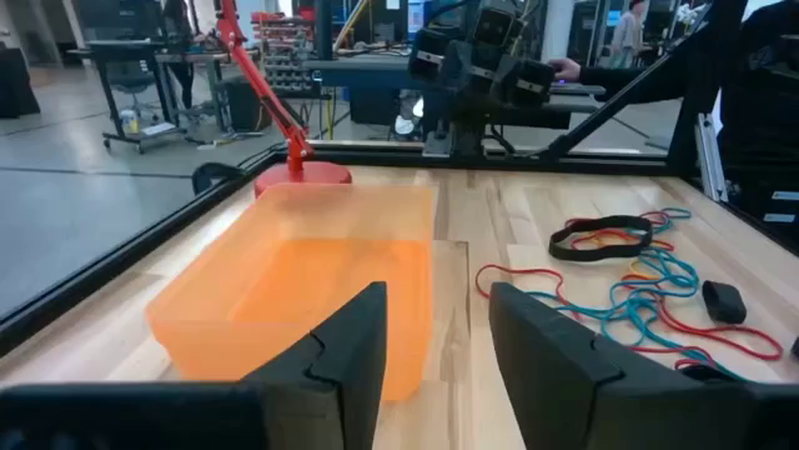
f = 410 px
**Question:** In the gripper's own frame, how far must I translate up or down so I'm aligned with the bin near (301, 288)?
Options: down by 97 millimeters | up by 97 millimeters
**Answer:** down by 97 millimeters

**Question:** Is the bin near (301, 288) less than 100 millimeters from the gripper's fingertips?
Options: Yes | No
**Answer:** No

